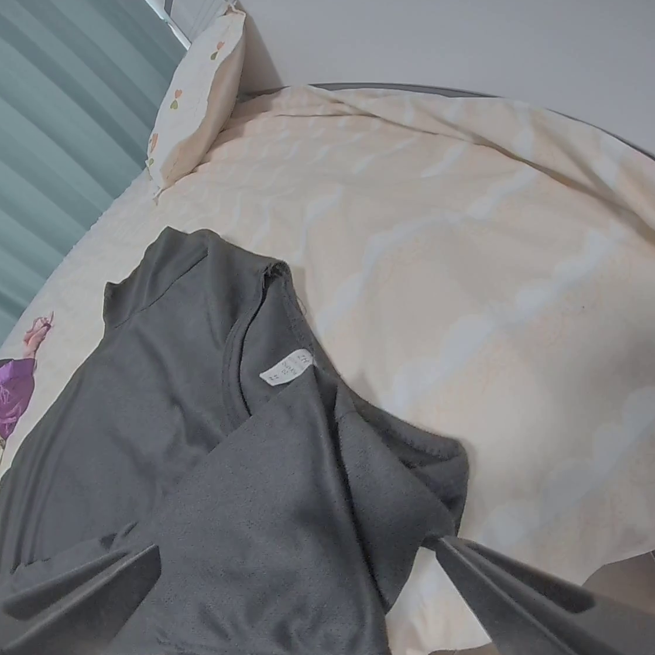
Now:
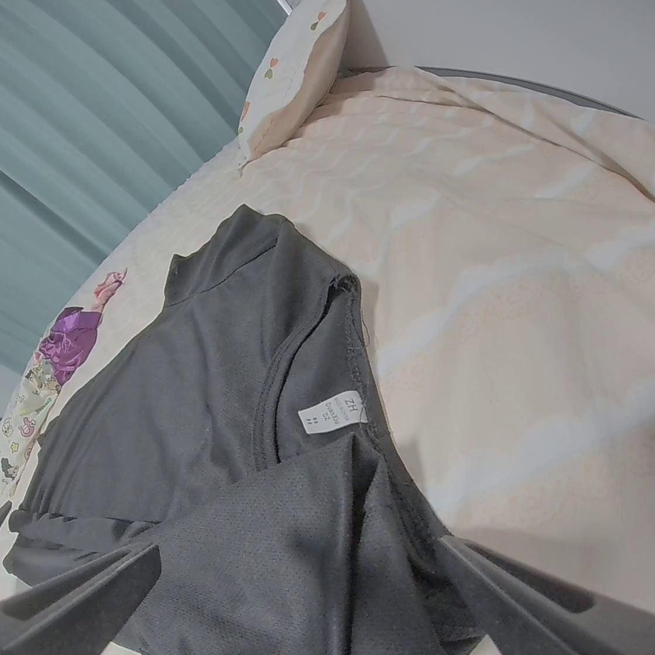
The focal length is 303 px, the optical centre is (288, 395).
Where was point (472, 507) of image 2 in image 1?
[420, 403]
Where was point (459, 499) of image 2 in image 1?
[408, 398]
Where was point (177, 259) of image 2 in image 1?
[110, 286]
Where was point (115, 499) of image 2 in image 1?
[92, 521]
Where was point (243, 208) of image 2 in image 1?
[168, 230]
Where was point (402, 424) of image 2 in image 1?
[348, 365]
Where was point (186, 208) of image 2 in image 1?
[105, 243]
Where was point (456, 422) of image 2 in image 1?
[389, 346]
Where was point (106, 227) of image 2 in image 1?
[19, 278]
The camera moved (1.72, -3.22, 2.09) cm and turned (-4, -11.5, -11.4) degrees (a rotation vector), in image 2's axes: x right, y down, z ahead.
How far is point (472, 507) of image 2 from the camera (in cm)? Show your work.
Same point in image 1: (420, 403)
Lens distortion: too large to triangulate
Depth ≈ 9.8 cm
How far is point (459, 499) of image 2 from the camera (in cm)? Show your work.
Same point in image 1: (408, 398)
Lens distortion: too large to triangulate
Depth ≈ 10.2 cm
